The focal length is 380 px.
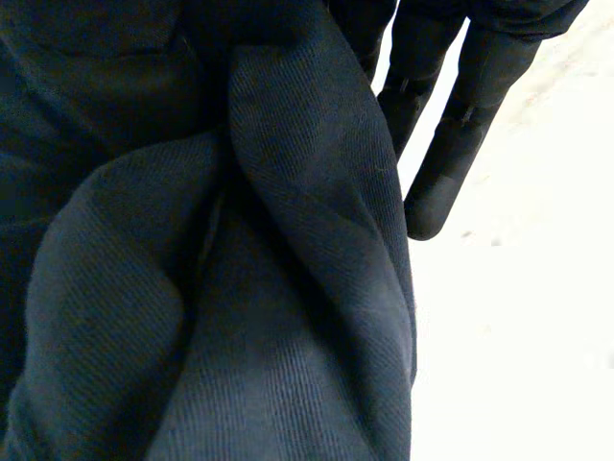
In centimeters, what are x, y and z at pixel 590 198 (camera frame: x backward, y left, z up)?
(-48.4, -37.1, 3.8)

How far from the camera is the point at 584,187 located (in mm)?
489

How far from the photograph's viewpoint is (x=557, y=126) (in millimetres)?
512

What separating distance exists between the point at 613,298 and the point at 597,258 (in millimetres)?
50

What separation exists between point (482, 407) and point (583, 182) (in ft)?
1.07

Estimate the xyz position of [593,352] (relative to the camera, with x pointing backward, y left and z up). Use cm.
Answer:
(-46.3, -35.8, -15.5)

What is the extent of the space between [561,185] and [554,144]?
5.8 cm

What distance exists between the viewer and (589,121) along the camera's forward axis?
0.50 meters

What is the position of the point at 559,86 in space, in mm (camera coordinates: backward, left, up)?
(-517, -354, 194)

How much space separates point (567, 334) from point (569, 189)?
18.8cm

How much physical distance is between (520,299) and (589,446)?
0.18 m

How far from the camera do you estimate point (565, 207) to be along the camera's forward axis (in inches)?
19.50

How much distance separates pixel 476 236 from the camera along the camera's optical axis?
539 mm

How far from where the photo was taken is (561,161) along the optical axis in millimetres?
504

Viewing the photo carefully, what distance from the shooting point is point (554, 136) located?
512 mm

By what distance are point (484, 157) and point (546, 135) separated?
0.08 meters

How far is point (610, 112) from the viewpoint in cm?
48.7

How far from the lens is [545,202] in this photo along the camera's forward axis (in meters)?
0.51
